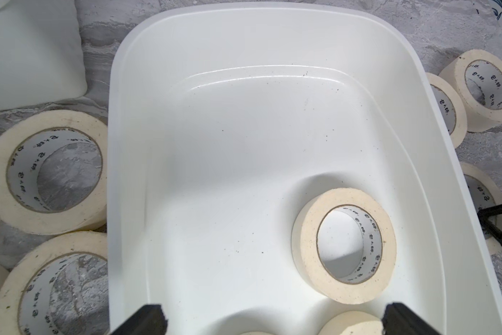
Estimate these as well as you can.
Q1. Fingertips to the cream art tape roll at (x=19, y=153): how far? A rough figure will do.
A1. approx 11 inches

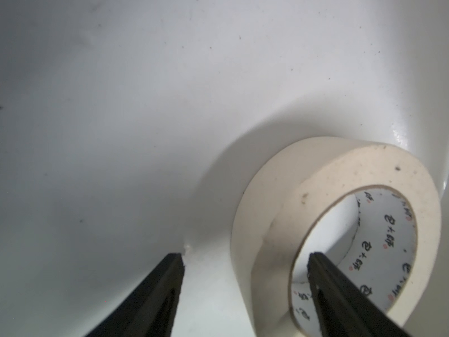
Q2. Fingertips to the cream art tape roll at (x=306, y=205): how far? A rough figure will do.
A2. approx 2 inches

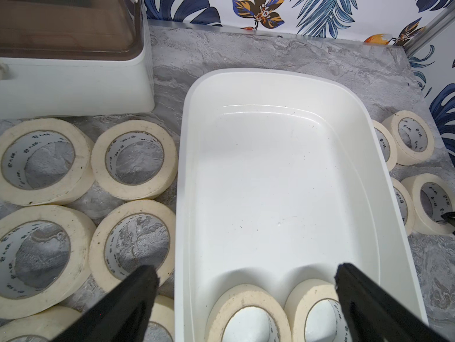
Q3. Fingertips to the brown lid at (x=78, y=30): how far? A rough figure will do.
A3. approx 11 inches

